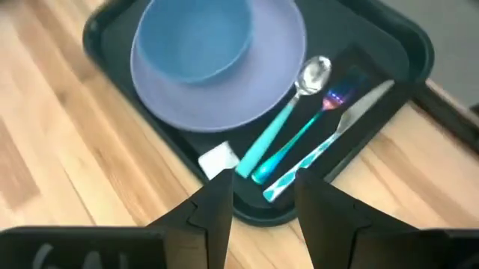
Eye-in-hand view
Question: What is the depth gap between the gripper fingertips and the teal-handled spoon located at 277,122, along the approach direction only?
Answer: 0.215 m

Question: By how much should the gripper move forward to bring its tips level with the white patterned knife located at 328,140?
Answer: 0.196 m

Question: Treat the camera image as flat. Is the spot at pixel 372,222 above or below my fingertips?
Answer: Below

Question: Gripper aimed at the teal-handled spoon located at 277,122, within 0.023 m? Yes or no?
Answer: No

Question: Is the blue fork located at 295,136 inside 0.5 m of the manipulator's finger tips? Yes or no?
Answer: Yes

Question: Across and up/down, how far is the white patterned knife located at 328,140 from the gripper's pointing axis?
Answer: Right: 0.101 m, down: 0.061 m

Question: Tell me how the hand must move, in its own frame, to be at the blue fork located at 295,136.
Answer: Right: 0.060 m, down: 0.058 m, forward: 0.207 m

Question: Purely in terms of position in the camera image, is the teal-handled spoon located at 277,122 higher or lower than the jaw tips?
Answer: Higher

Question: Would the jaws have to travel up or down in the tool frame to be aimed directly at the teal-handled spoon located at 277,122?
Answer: Down

